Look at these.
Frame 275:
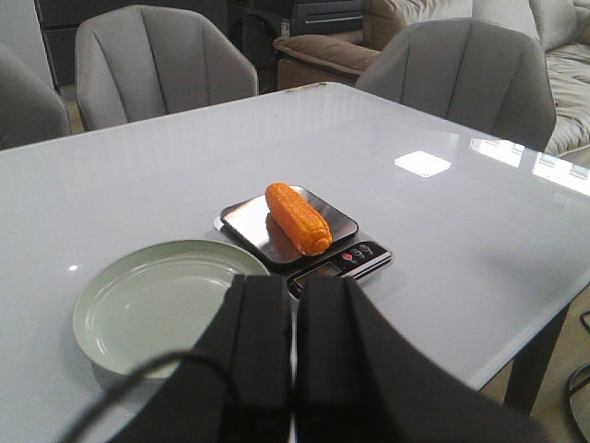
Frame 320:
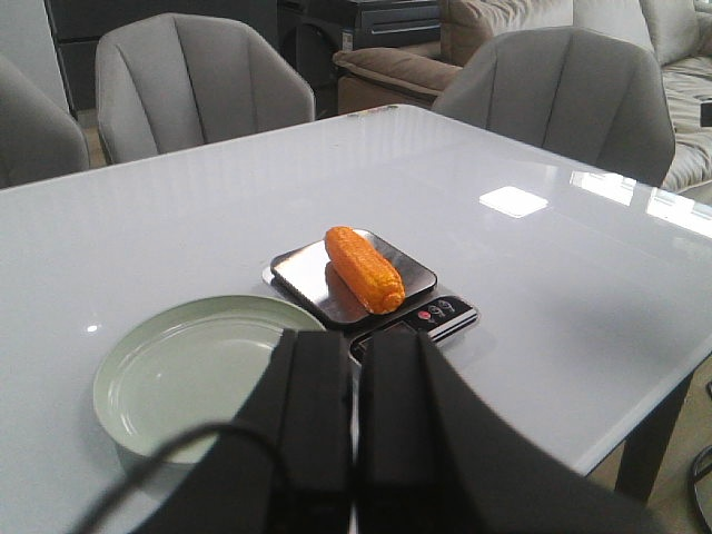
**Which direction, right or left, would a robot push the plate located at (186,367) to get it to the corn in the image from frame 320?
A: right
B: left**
A

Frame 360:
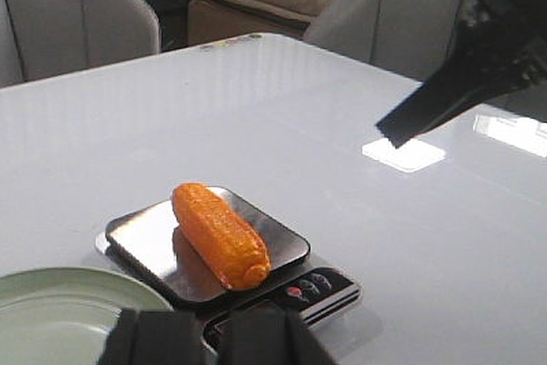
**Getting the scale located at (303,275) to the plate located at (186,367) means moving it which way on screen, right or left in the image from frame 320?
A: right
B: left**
B

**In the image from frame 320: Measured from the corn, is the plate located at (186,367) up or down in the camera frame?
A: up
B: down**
B

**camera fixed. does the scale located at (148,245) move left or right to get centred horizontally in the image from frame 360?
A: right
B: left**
A

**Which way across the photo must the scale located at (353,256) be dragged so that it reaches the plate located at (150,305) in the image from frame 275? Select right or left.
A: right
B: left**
B

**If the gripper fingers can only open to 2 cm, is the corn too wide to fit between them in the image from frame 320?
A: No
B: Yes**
B

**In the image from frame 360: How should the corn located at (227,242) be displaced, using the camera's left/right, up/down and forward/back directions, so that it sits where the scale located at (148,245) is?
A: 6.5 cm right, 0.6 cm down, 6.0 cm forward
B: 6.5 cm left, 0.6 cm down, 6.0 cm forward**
B

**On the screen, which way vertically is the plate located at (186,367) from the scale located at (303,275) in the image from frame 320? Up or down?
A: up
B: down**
B

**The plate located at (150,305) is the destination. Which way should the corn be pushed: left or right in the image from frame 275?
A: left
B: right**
A

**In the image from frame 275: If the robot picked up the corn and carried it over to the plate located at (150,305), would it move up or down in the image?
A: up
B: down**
B

